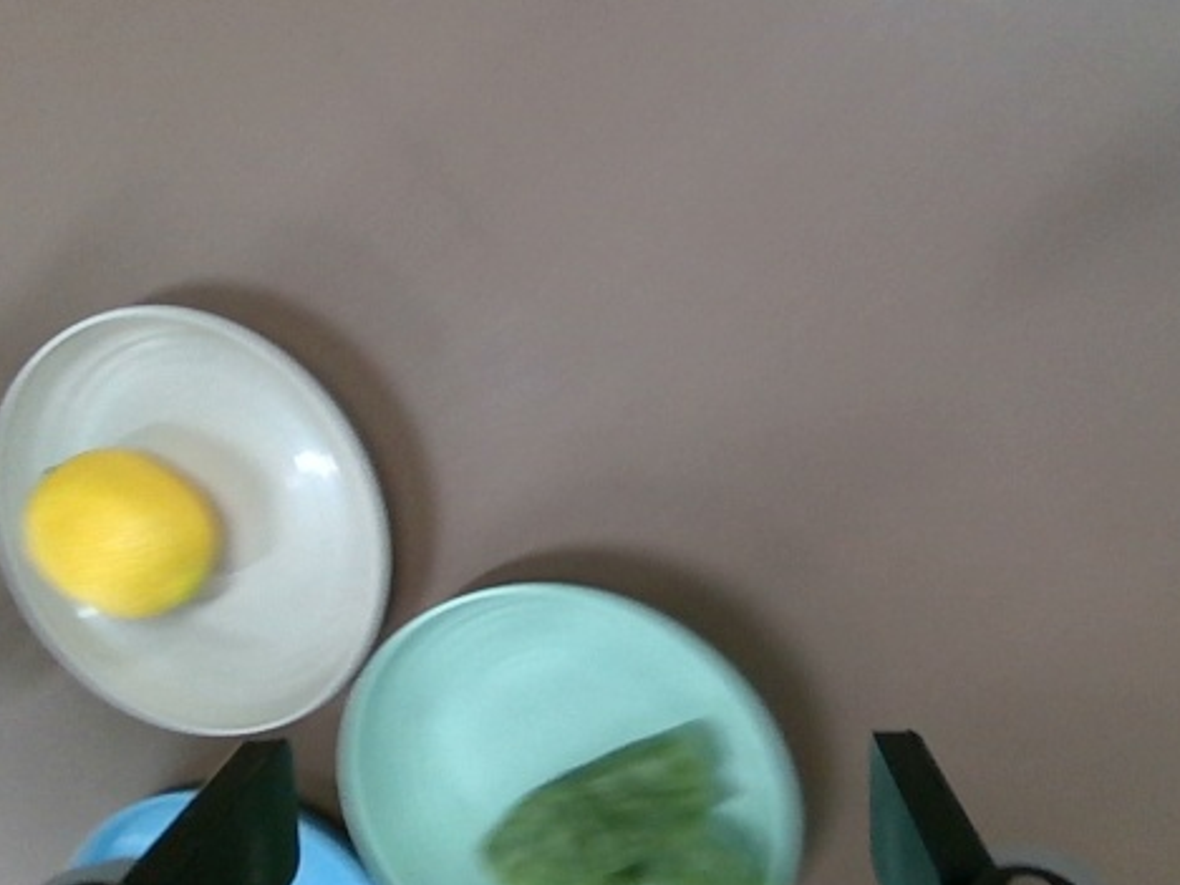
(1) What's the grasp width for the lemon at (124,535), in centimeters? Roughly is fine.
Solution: 8 centimeters
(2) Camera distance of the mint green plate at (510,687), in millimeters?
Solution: 406 millimeters
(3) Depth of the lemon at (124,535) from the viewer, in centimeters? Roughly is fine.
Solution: 40 centimeters
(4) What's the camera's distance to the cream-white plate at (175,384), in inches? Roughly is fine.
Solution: 16 inches
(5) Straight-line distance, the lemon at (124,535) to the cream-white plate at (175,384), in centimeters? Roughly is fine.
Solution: 7 centimeters
